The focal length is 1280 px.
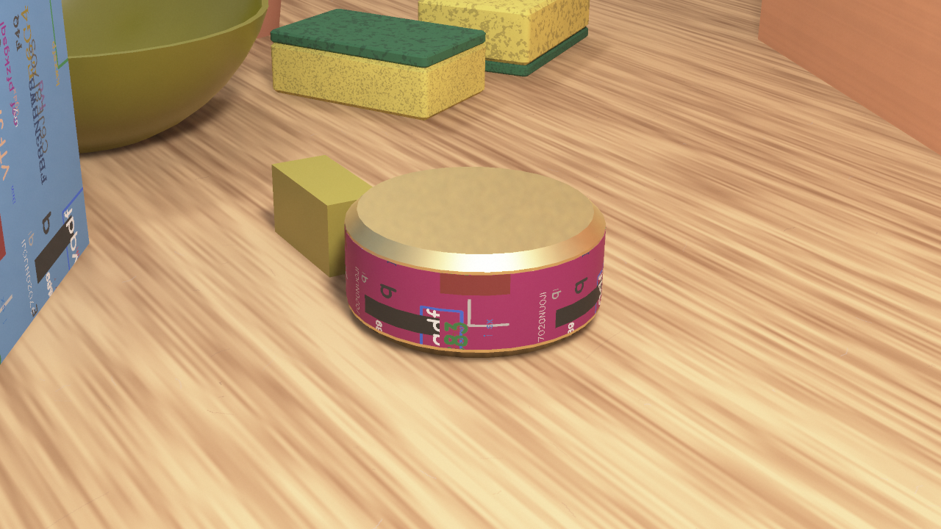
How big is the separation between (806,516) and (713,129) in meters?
0.31

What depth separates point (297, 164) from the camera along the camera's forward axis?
474mm

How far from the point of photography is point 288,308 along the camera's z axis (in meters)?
0.42

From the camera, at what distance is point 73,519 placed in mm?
315

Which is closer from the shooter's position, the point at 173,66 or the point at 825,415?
the point at 825,415

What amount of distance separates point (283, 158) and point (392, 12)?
284mm

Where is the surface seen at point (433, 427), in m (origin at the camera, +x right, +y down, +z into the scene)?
(-0.010, 0.046, 0.357)

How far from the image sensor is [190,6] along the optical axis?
2.118ft

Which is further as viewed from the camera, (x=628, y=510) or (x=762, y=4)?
(x=762, y=4)

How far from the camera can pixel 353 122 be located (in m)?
0.61

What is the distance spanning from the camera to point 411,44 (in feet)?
2.02

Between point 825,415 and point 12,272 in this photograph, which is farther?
point 12,272

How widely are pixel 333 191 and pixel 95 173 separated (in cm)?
14.3

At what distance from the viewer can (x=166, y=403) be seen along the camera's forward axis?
36.7 centimetres

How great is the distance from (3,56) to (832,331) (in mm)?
273

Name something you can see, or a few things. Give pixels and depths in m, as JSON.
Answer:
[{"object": "can", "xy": [474, 261], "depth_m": 0.380}, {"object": "block", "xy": [315, 208], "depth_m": 0.445}]

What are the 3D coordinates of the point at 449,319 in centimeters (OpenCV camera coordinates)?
(-0.6, 1.7, 38.6)

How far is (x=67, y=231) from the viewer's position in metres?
0.44
